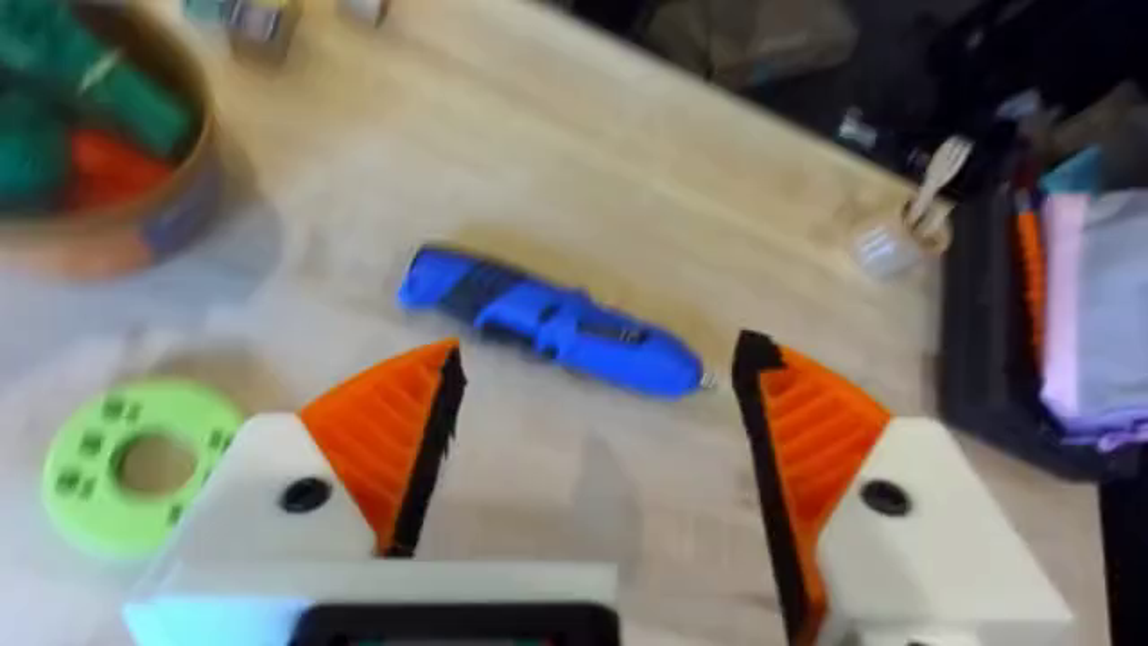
Question: If you measured the blue screwdriver @ x=546, y=323 with a tape, what would you get along its longest side? Say it as you would aloud.
Answer: Twenty centimetres

Question: gripper aperture needed for the blue screwdriver @ x=546, y=323? Say it as you would aloud.
Answer: Five centimetres

Question: Which has more distance from the camera: the blue screwdriver @ x=546, y=323 or the yellow-orange bucket @ x=124, y=226?
Answer: The blue screwdriver

